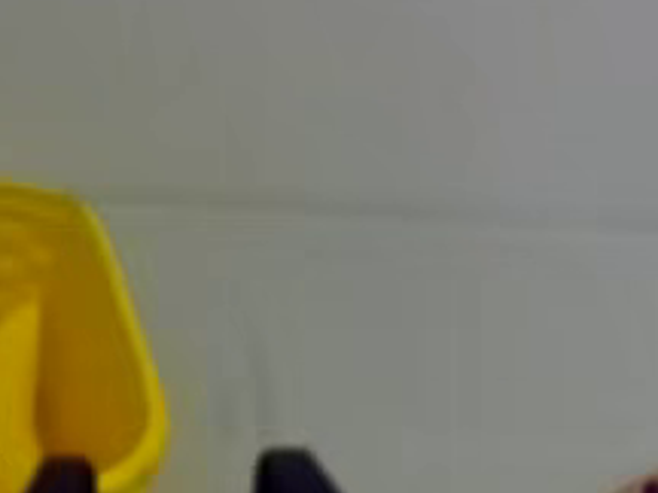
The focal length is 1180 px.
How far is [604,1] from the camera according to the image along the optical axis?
31.08 inches

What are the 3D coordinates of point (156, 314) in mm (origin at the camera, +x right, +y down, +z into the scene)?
(-112, 45, 764)

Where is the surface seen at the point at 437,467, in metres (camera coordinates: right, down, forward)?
(0.064, 0.127, 0.677)

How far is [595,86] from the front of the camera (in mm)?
827

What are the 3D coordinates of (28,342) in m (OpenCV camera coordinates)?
(-0.178, 0.057, 0.685)

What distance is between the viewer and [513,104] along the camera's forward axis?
0.832 meters

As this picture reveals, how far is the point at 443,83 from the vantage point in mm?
820

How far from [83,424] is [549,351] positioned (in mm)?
316

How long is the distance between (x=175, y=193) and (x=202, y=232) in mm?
40

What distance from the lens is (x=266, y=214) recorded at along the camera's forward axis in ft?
2.862

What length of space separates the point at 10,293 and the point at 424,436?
0.260 meters

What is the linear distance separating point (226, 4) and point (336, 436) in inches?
11.59

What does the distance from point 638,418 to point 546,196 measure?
214mm

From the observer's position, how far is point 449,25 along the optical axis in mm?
795

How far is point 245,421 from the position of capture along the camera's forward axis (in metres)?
0.695

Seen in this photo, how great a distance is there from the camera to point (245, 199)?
862 mm

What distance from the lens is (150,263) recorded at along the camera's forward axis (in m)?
0.806
